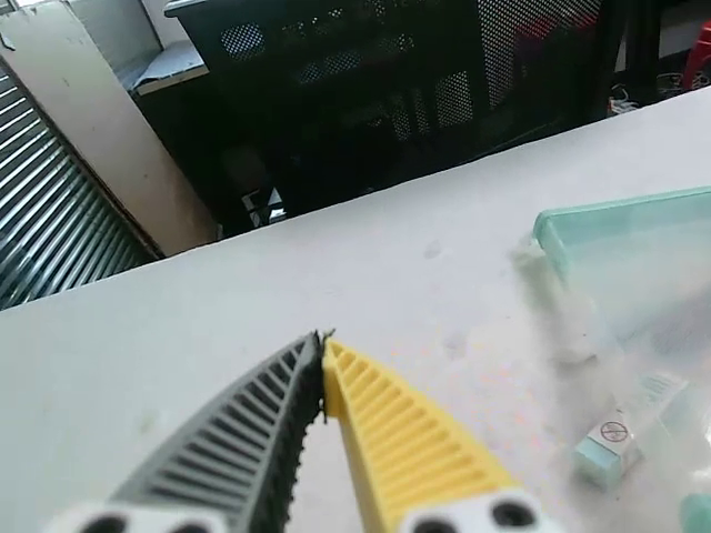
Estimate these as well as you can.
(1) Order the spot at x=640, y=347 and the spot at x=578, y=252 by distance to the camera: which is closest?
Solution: spot at x=640, y=347
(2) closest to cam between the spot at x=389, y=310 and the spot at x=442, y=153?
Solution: spot at x=389, y=310
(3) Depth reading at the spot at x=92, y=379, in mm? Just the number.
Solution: 398
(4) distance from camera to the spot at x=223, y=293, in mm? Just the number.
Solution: 436
